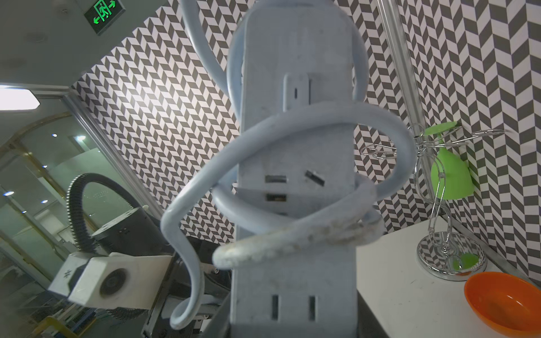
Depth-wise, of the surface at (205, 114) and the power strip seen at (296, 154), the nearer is the power strip seen at (296, 154).
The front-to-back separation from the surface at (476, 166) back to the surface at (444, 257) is 7.1 cm.
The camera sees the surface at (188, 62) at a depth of 58.4 cm.
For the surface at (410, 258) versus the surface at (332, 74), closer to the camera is the surface at (332, 74).
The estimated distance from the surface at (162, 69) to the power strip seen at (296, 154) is 71.6 cm.
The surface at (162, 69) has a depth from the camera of 60.2 cm.
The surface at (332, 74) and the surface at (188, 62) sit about 65.4 cm from each other.
